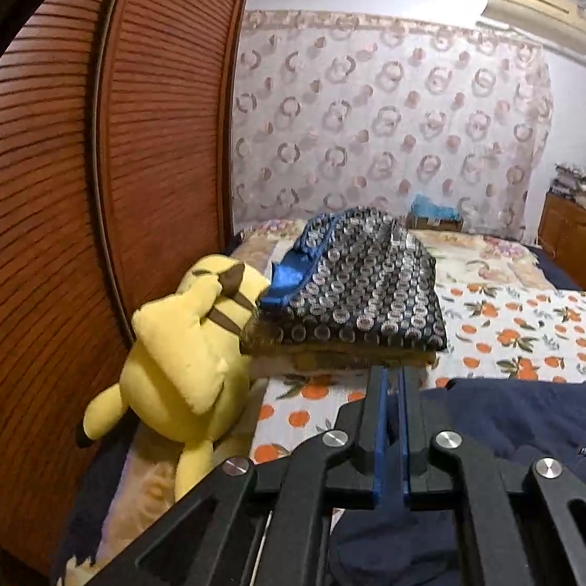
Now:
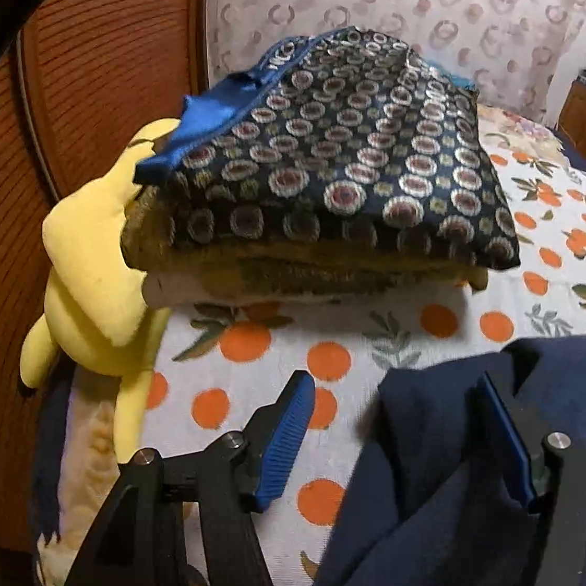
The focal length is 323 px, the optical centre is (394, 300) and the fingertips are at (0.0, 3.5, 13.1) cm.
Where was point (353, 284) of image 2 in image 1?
[368, 364]
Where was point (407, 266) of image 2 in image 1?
[393, 354]
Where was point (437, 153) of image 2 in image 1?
[405, 299]
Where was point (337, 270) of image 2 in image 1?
[361, 356]
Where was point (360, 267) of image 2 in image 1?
[371, 354]
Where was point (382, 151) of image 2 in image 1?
[379, 300]
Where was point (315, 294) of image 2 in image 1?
[351, 369]
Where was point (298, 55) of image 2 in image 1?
[326, 232]
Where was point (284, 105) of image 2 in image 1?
[327, 273]
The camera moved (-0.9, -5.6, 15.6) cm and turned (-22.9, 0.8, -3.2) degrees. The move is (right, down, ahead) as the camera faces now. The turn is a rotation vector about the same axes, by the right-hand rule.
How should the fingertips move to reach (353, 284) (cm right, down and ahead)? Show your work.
Same point in image 1: (368, 364)
Lens distortion: small
Without the rotation = (368, 364) rotated by (22.9, -0.8, 3.2) degrees = (363, 232)
Disparity in y = 232 - 284 = -52 px
Pixels from centre = 232 - 300 = -68 px
Depth = (focal length * move down - pixels from centre * move ahead) / disparity = (323 * (-5.6) - (-68) * 15.6) / (-52) = (-1808.8 - (-1060.8)) / (-52) = -748 / (-52) = 14.4 cm
Right of the camera = (x - centre x) * depth / focal length = (353 - 394) * 14.4 / 323 = -1.8 cm
Down from the camera = (y - centre y) * depth / focal length = (284 - 300) * 14.4 / 323 = -0.7 cm
From the fingertips = (right, down, depth) - fingertips = (-1.8, -0.7, 14.4) - (0.0, 3.5, 13.1) = (-1.8, -4.2, 1.3) cm
Would closing now pinch that exact spot? no
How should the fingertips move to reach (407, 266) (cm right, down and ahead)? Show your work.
Same point in image 1: (393, 354)
Lens distortion: small
Without the rotation = (393, 354) rotated by (22.9, -0.8, 3.2) degrees = (389, 223)
Disparity in y = 223 - 266 = -43 px
Pixels from centre = 223 - 300 = -77 px
Depth = (focal length * move down - pixels from centre * move ahead) / disparity = (323 * (-5.6) - (-77) * 15.6) / (-43) = (-1808.8 - (-1201.2)) / (-43) = -607.6 / (-43) = 14.1 cm
Right of the camera = (x - centre x) * depth / focal length = (407 - 394) * 14.1 / 323 = 0.6 cm
Down from the camera = (y - centre y) * depth / focal length = (266 - 300) * 14.1 / 323 = -1.5 cm
From the fingertips = (right, down, depth) - fingertips = (0.6, -1.5, 14.1) - (0.0, 3.5, 13.1) = (0.6, -5.0, 1.0) cm
Would closing now pinch that exact spot? no
